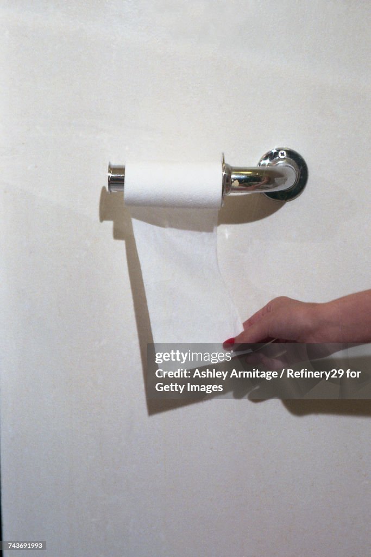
The actual length of the chrome toilet paper holder located at (x=258, y=179) is close to 20.8 centimetres.
The actual length of the toilet paper roll located at (x=181, y=251) is close to 18.6 centimetres.
The chrome toilet paper holder located at (x=258, y=179) lies at roughly 62.9 centimetres from the camera.
